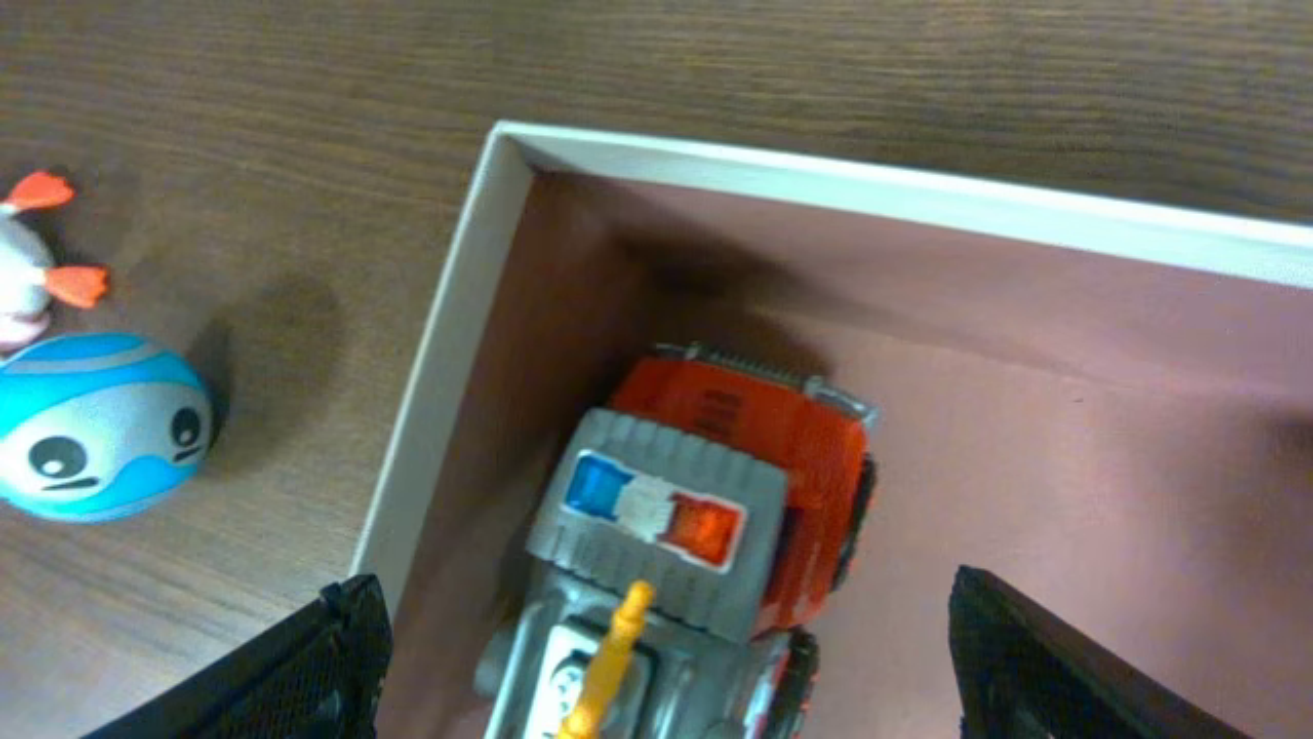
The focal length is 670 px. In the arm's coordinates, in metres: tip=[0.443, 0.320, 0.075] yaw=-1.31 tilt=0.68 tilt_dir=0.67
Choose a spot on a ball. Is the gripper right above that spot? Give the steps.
Ball: at (93, 428)
Spot straight below the gripper: (675, 597)
Gap right in the image ≈ -0.183 m
Gap up in the image ≈ 0.033 m
Image right, in the arm's axes = (cos(yaw), sin(yaw)) = (cos(-1.31), sin(-1.31)) = (0.258, -0.966)
Image up, in the arm's axes = (-sin(yaw), cos(yaw)) = (0.966, 0.258)
Move = gap right × image right + gap up × image up = -0.183 × (0.258, -0.966) + 0.033 × (0.966, 0.258) = (-0.015, 0.185) m
New position = tip + move = (0.443, 0.320) + (-0.015, 0.185) = (0.428, 0.505) m
Distance to move = √((-0.015)² + 0.185²) = 0.186 m
Lined up (within 0.02 m)? 0.186 ≥ 0.02, so no
